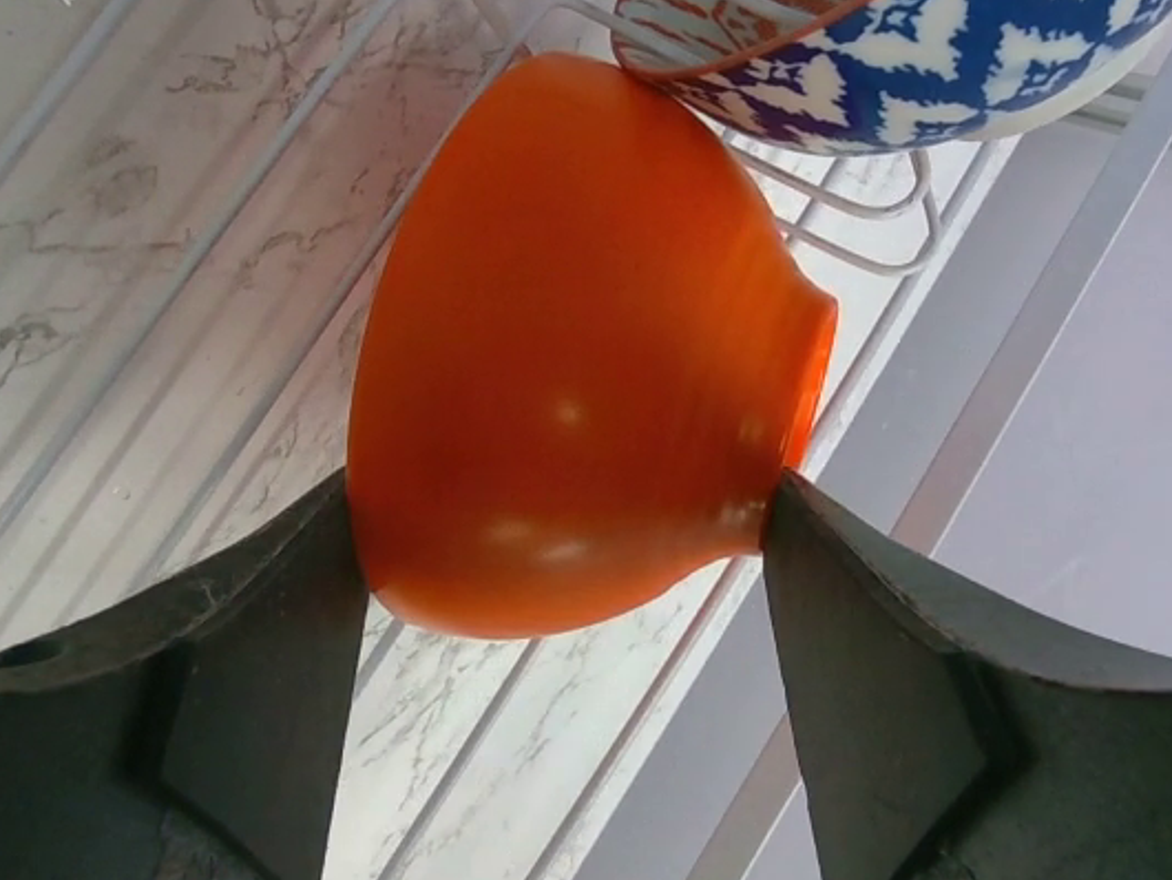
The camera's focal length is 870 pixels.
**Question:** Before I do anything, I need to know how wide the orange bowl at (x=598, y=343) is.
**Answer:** around 2.8 inches

